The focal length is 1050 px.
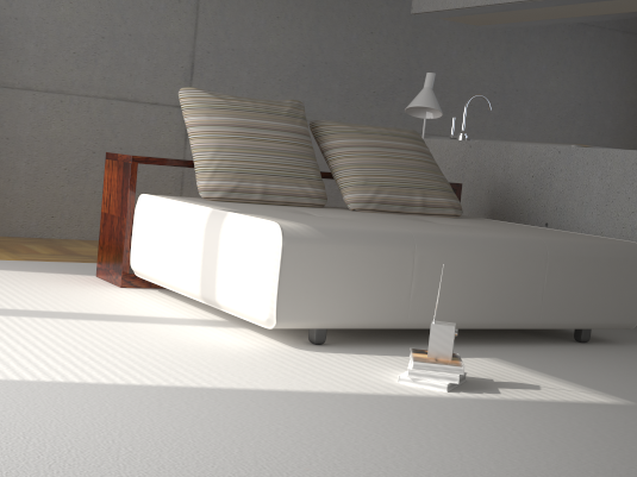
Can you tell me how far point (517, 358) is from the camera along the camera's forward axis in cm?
470

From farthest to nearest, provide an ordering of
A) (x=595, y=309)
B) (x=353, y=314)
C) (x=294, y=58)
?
1. (x=294, y=58)
2. (x=595, y=309)
3. (x=353, y=314)

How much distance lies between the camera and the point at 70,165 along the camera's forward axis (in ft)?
25.7

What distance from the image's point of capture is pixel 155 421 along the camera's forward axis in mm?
3022

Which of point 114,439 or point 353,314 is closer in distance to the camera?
point 114,439

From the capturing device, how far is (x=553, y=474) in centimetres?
293

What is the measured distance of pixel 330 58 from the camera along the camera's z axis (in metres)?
8.92

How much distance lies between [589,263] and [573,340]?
1.47 ft

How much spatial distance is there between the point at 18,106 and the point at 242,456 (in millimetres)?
5435

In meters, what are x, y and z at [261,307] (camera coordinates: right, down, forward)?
(-0.24, 0.29, 4.34)

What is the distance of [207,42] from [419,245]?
4223mm

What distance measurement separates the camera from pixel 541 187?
6930 mm

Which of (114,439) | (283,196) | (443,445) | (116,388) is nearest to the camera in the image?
(114,439)

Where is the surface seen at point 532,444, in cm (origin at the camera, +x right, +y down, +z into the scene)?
(65, 62, 323)

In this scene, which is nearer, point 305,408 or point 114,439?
point 114,439

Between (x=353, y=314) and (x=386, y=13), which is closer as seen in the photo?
(x=353, y=314)

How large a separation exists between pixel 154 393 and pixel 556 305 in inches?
94.8

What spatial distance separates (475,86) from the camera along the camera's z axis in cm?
977

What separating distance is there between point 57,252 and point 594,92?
19.4ft

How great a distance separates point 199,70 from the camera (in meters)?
8.31

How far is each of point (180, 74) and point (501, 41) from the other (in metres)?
3.26

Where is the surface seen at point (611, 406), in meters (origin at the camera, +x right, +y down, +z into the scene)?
(1.06, 0.61, 3.90)

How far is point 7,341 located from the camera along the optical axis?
391 cm
